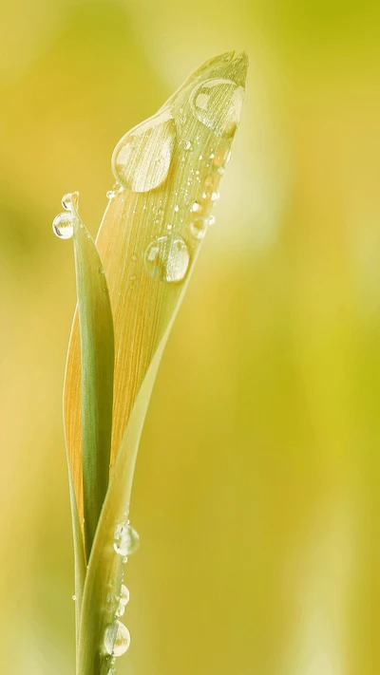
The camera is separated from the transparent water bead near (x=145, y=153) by 5 cm.
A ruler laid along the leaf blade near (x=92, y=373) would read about 2 cm.
